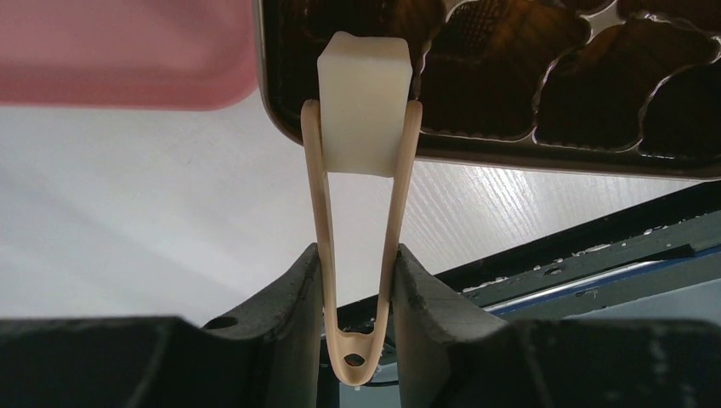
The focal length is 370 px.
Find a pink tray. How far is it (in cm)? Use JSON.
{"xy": [151, 54], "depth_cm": 14.7}
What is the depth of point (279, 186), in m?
0.211
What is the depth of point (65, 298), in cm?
29.5
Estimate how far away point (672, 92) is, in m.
0.126
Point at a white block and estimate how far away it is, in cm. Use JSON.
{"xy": [364, 63], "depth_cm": 8.8}
